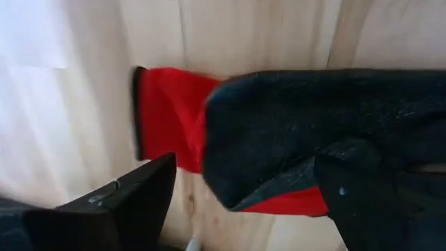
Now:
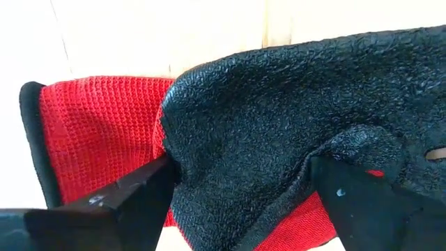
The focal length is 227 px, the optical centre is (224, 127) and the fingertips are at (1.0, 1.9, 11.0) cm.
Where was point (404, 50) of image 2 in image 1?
[382, 85]
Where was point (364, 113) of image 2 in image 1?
[355, 127]
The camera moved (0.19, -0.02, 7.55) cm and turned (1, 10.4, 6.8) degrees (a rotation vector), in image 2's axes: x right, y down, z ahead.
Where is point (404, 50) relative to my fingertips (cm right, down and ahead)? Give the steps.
Same point in image 1: (382, 85)
Lens distortion: small
Without the rotation = (382, 85) rotated by (-1, -10.4, -6.8) degrees = (322, 79)
Disparity in x = 322 − 404 = -82 px
Pixels from centre = 322 − 224 = 98 px
Depth = (focal length × move right − pixels from centre × move ahead) ÷ disparity = (227 × 0.19 − 98 × 7.55) ÷ (-82) = (43.13 − 739.9) ÷ (-82) = -696.77 ÷ (-82) = 8.5 cm
Right of the camera = (x − centre x) × depth ÷ focal length = (404 − 224) × 8.5 ÷ 227 = 6.7 cm
Down from the camera = (y − centre y) × depth ÷ focal length = (50 − 127) × 8.5 ÷ 227 = -2.9 cm
Offset = (right, down, depth) − fingertips = (6.7, -2.9, 8.5) − (1.0, 1.9, 11.0) = (5.7, -4.8, -2.5) cm
Between the fingers? no
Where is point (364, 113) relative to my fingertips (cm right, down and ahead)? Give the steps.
Same point in image 1: (355, 127)
Lens distortion: small
Without the rotation = (355, 127) rotated by (-1, -10.4, -6.8) degrees = (304, 119)
Disparity in x = 304 − 364 = -60 px
Pixels from centre = 304 − 224 = 80 px
Depth = (focal length × move right − pixels from centre × move ahead) ÷ disparity = (227 × 0.19 − 80 × 7.55) ÷ (-60) = (43.13 − 604) ÷ (-60) = -560.87 ÷ (-60) = 9.3 cm
Right of the camera = (x − centre x) × depth ÷ focal length = (364 − 224) × 9.3 ÷ 227 = 5.7 cm
Down from the camera = (y − centre y) × depth ÷ focal length = (113 − 127) × 9.3 ÷ 227 = -0.6 cm
Offset = (right, down, depth) − fingertips = (5.7, -0.6, 9.3) − (1.0, 1.9, 11.0) = (4.7, -2.5, -1.7) cm
Between the fingers? no
